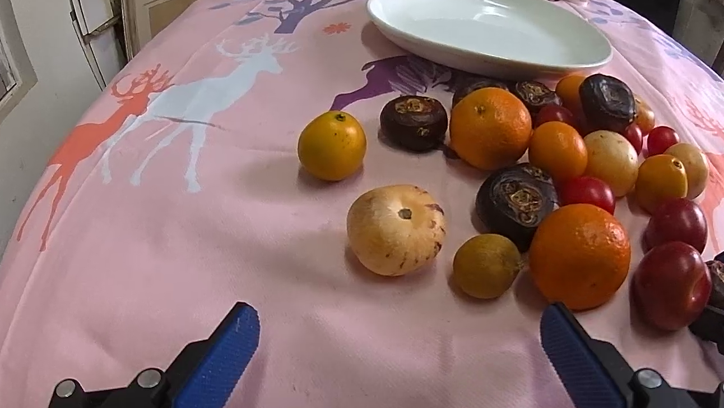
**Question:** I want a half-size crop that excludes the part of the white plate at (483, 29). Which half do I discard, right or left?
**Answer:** Right

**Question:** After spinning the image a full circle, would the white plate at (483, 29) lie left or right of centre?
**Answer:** Right

